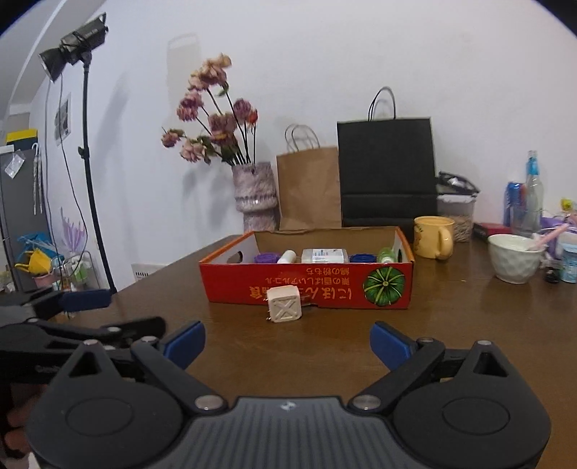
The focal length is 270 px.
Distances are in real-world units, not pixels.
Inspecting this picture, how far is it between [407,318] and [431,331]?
0.04m

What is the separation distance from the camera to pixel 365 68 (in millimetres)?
617

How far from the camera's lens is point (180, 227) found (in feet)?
3.55

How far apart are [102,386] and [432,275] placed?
49.4 centimetres

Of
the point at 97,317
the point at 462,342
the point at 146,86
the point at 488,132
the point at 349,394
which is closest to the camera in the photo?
the point at 349,394

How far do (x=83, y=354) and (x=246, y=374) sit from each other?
0.709 ft

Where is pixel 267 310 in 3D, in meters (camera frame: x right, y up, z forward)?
(-0.032, -0.074, 0.392)

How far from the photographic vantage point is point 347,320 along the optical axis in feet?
1.12

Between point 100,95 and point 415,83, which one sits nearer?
point 415,83

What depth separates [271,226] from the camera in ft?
2.71

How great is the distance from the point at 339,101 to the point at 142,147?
89.9cm

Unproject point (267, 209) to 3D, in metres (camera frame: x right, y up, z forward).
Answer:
(-0.068, 0.153, 0.793)

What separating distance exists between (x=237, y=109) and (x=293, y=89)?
8.98 inches

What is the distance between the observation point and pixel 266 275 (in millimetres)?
383

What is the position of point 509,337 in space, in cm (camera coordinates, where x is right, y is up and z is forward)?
(26.8, -9.4, 23.5)

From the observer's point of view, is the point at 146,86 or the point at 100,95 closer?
the point at 146,86

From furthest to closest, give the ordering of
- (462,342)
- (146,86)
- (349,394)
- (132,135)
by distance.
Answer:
1. (132,135)
2. (146,86)
3. (462,342)
4. (349,394)

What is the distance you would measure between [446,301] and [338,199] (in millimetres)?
442

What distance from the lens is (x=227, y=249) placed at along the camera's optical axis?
50.0 centimetres

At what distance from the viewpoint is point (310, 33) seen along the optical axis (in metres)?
0.63

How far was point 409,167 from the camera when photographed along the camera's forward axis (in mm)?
584

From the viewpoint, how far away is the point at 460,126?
1.883ft
